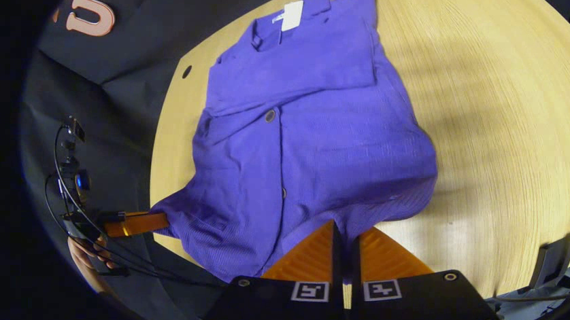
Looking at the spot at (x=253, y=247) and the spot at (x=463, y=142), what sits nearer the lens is the spot at (x=463, y=142).
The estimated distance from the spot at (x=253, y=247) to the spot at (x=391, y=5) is 501 mm.
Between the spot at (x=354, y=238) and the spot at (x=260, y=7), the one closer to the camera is the spot at (x=354, y=238).
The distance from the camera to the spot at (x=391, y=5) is 253 mm.
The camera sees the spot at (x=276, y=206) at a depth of 287 mm.
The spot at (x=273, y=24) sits 404 mm from the camera.
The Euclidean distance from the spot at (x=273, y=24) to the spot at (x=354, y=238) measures 490 mm.
